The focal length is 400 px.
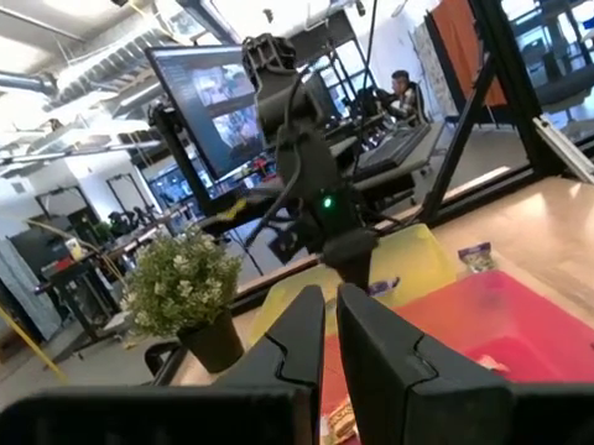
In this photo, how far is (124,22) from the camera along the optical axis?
393.8 cm

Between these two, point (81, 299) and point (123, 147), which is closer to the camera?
point (81, 299)

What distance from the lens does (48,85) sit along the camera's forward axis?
12.997 feet

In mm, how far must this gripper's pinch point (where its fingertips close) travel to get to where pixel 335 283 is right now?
530

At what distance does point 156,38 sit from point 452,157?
408.0cm

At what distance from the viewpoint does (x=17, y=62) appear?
3819 millimetres

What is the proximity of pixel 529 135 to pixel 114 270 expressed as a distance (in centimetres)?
399.2

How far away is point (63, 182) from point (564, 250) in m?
5.359

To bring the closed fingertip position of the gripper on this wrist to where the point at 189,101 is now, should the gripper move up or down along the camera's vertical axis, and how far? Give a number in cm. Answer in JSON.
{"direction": "up", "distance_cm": 37.9}

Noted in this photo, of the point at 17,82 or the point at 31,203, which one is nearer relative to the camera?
the point at 17,82

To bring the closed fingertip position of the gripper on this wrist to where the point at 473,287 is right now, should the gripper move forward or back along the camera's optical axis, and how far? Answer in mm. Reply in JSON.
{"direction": "forward", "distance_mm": 271}

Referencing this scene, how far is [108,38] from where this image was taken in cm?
395.4

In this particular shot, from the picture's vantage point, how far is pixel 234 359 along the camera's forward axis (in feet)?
1.989

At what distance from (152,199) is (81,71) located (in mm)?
1579

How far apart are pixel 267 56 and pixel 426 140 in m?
0.794

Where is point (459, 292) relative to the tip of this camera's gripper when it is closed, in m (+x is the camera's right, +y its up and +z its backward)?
(0.147, -0.047, -0.275)

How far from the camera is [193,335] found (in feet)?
1.873

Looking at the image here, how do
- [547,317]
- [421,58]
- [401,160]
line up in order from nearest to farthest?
1. [547,317]
2. [401,160]
3. [421,58]

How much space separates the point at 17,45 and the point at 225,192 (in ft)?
12.017

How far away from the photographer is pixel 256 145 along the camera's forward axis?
141.9cm

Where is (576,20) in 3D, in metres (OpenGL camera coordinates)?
(2.256, 1.637, -3.270)

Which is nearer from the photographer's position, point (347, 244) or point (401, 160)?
point (347, 244)

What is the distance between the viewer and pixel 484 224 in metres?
0.651

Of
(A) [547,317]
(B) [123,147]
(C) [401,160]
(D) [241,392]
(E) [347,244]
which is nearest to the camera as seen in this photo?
(D) [241,392]

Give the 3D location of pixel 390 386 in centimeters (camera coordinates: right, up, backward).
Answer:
(1.6, -2.7, -6.7)

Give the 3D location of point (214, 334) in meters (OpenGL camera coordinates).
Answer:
(-0.120, -0.163, -0.580)

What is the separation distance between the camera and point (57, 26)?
368.6cm
